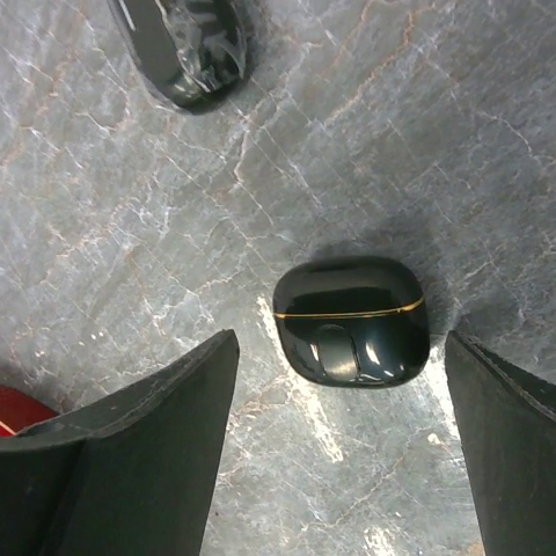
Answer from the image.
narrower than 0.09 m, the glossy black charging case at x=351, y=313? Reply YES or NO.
YES
